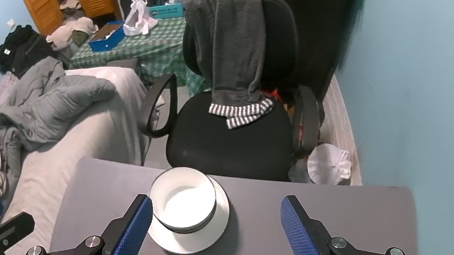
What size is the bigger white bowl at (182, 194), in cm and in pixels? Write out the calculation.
Physical span ≈ 10.6 cm
Edges: (160, 222), (206, 176)
Span in pixels = √((206 - 160)² + (222 - 176)²) = 65 px
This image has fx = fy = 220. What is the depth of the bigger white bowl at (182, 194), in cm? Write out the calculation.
Depth = focal length × physical span / span in pixels = 220 × 10.6 / 65 = 35.9 cm
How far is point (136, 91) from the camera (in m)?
1.173
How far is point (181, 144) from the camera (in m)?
0.788
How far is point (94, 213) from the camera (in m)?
0.449
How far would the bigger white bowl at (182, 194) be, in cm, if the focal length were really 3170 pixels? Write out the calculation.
Depth = focal length × physical span / span in pixels = 3170 × 10.6 / 65 = 517.0 cm
